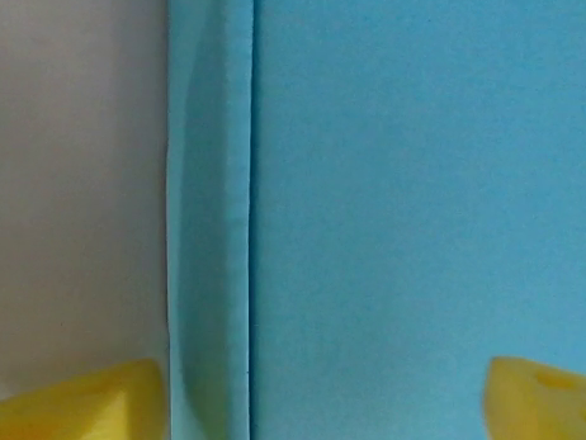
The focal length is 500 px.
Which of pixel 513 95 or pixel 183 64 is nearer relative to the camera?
pixel 183 64

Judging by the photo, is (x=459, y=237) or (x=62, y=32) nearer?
(x=62, y=32)

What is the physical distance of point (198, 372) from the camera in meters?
0.095

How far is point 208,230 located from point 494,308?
0.291 feet

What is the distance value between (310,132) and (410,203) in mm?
33

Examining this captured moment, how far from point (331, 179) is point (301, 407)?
46mm

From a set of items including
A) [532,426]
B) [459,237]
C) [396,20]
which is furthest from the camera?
[459,237]

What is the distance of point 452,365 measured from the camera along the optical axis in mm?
129

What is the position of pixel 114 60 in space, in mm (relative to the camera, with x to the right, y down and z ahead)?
(-32, -29, 89)

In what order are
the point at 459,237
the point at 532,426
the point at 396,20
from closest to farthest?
the point at 532,426 < the point at 396,20 < the point at 459,237

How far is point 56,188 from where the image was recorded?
88 millimetres

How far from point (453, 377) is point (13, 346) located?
0.332 ft

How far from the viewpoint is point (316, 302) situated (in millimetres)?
98

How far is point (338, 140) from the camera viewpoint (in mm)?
95

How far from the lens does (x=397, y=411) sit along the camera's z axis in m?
0.119

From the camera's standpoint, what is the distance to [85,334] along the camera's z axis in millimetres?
95

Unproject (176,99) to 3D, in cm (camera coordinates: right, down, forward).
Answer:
(-2.1, -2.2, 9.0)

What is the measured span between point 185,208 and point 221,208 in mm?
12

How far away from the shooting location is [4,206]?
84mm

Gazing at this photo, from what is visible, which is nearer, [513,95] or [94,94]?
[94,94]

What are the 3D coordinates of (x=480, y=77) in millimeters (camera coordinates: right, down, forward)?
(45, -34, 117)

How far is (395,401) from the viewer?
118 mm

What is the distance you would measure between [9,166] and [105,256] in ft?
0.074
